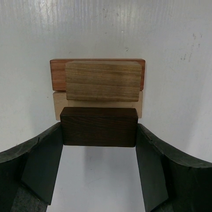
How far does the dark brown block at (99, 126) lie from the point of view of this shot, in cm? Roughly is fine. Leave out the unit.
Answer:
14
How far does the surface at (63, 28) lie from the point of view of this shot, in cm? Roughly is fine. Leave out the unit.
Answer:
16
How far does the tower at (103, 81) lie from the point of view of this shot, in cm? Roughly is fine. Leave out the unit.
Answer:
14
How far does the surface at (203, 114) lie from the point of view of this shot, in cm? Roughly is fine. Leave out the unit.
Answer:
19
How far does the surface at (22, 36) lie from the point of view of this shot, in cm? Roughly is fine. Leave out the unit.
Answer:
17
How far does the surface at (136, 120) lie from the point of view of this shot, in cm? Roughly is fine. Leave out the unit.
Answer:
13
